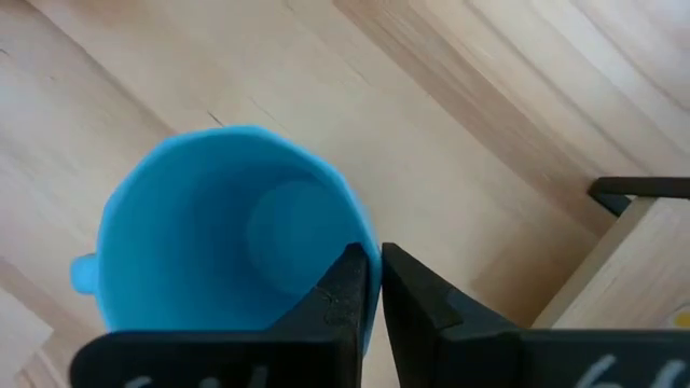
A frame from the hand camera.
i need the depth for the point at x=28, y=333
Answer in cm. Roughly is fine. 21 centimeters
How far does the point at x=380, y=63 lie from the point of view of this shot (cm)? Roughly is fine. 20 centimeters
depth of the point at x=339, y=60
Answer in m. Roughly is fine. 0.20 meters
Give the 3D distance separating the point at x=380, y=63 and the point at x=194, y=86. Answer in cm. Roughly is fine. 11 centimeters
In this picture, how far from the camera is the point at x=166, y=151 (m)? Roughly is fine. 0.10 meters
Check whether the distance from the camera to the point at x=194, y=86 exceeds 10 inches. no
